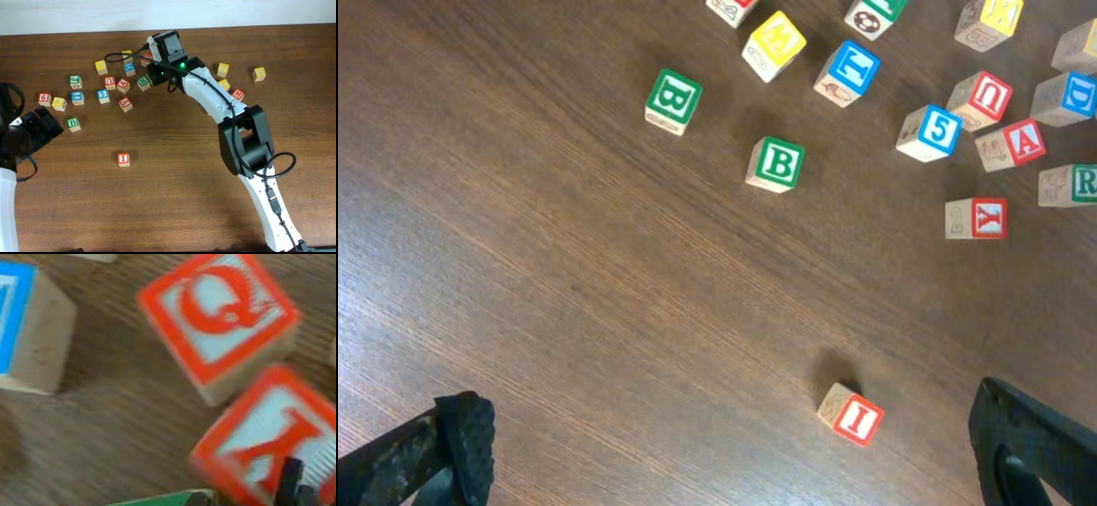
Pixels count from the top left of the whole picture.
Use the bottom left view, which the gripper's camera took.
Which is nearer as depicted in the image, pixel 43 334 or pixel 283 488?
pixel 283 488

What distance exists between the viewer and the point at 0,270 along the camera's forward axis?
12.7cm

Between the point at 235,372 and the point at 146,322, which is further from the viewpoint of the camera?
the point at 146,322

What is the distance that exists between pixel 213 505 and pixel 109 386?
70 mm

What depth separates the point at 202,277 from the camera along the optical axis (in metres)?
0.12

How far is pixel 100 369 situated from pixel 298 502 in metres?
0.08

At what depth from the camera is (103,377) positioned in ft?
0.48

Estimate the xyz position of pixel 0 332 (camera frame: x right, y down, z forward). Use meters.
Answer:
(-0.042, -0.012, 0.123)

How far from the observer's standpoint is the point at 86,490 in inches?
5.58

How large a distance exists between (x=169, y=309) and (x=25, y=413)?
0.06 meters

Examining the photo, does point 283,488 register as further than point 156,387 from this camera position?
No

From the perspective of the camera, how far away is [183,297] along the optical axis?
11.5 cm

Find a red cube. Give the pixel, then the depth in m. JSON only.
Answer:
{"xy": [278, 436], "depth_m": 0.104}

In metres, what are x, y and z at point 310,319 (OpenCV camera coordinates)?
(0.044, -0.019, 0.138)

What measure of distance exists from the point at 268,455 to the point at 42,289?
0.07m

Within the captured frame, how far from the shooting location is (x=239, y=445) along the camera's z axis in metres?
0.10

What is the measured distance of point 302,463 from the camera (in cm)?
9.3

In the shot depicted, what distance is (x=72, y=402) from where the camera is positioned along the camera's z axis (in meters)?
0.15
